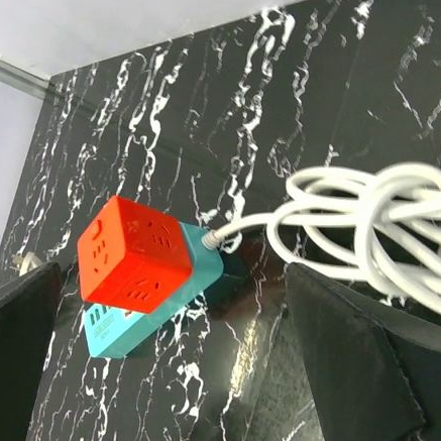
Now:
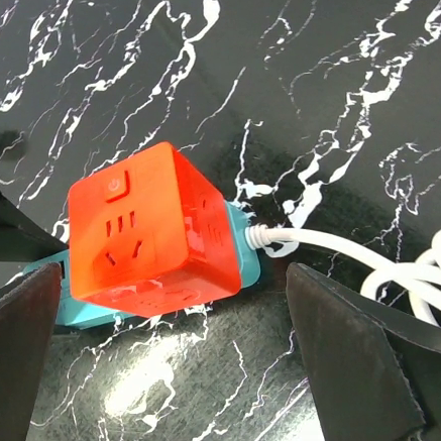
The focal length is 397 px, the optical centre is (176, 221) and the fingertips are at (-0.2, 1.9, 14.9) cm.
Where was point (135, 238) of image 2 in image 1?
[104, 253]
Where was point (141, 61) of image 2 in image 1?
[128, 175]
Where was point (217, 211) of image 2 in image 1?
[167, 228]
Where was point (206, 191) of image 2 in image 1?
[154, 217]
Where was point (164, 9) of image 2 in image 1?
[132, 140]
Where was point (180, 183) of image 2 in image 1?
[122, 212]
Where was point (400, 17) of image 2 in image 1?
[249, 75]
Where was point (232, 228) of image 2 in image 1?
[186, 238]
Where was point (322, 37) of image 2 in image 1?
[215, 108]
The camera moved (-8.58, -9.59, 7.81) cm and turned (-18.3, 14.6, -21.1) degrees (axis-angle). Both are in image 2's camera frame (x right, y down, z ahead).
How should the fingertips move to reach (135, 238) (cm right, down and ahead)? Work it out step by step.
Same point in image 1: (104, 253)
Lens distortion: small
Corrected for the turn = (104, 253) rotated by (18.3, -14.6, 21.1) degrees = (6, 71)
Parallax in y = 71 - 238 = -167 px
Pixels from centre = 71 - 221 = -150 px
Depth = (focal length * move down - pixels from centre * move ahead) / parallax = (397 * (-9.59) - (-150) * 7.81) / (-167) = (-3807.23 - (-1171.5)) / (-167) = -2635.73 / (-167) = 15.8 cm
Right of the camera = (x - centre x) * depth / focal length = (135 - 176) * 15.8 / 397 = -1.6 cm
Down from the camera = (y - centre y) * depth / focal length = (238 - 221) * 15.8 / 397 = 0.7 cm
Offset = (right, down, depth) - fingertips = (-1.6, 0.7, 15.8) - (-0.2, 1.9, 14.9) = (-1.4, -1.2, 0.9) cm
Would closing now pinch that exact spot? no
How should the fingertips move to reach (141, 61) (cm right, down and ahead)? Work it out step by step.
Same point in image 1: (128, 175)
Lens distortion: small
Corrected for the turn = (128, 175) rotated by (18.3, -14.6, 21.1) degrees = (60, -7)
Parallax in x = 60 - 141 = -81 px
Pixels from centre = 60 - 176 = -116 px
Depth = (focal length * move right - pixels from centre * move ahead) / parallax = (397 * (-8.58) - (-116) * 7.81) / (-81) = (-3406.26 - (-905.96)) / (-81) = -2500.3 / (-81) = 30.9 cm
Right of the camera = (x - centre x) * depth / focal length = (141 - 176) * 30.9 / 397 = -2.7 cm
Down from the camera = (y - centre y) * depth / focal length = (61 - 221) * 30.9 / 397 = -12.5 cm
Offset = (right, down, depth) - fingertips = (-2.7, -12.5, 30.9) - (-0.2, 1.9, 14.9) = (-2.5, -14.4, 16.0) cm
Would closing now pinch that exact spot? no
